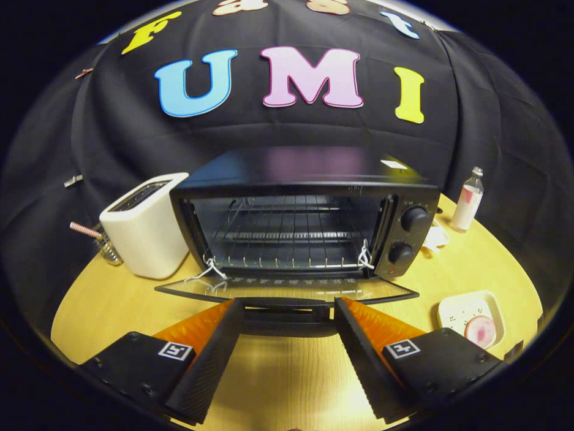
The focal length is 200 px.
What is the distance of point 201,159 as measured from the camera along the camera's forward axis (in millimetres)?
668

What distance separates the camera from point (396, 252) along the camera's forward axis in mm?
241

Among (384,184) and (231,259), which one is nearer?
(384,184)

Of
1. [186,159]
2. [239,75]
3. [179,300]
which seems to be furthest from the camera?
[186,159]

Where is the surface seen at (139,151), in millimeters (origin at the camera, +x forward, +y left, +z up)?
(597, 582, 296)

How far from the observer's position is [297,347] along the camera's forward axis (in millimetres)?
203

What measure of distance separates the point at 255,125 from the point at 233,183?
0.53 meters

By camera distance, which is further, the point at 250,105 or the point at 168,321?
the point at 250,105

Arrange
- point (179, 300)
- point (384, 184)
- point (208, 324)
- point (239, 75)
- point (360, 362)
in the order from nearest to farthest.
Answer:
point (360, 362), point (208, 324), point (384, 184), point (179, 300), point (239, 75)

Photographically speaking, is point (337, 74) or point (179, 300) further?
point (337, 74)

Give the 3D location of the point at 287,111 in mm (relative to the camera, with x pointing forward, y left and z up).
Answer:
(606, 0, 412)

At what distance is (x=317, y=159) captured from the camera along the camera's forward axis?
0.914 ft

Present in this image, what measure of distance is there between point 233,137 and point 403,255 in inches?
25.73

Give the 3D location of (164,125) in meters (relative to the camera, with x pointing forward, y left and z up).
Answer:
(0.574, 0.454, 0.387)

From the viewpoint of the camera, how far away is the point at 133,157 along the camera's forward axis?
60.4cm

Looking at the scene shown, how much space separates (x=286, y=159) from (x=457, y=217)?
0.49m

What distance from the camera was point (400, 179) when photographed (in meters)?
0.21

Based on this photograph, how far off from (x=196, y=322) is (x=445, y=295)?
14.40 inches

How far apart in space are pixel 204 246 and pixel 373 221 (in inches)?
9.20

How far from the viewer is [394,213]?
214mm

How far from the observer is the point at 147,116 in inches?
21.06

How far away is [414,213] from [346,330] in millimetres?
179

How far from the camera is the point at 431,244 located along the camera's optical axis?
34.3 cm
